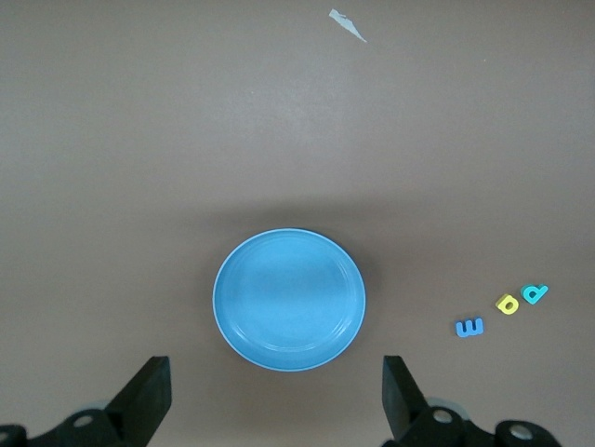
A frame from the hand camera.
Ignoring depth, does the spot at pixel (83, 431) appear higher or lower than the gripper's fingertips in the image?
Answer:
In the image, the spot at pixel (83, 431) appears lower than the gripper's fingertips.
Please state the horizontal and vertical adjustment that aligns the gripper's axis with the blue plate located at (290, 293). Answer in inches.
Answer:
Go 0.1in to the left and 2.1in down.
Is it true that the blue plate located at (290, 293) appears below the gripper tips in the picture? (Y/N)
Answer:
N.
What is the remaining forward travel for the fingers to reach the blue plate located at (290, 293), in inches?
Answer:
About 12.4in, forward only.
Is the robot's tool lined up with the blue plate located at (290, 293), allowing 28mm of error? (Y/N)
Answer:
N
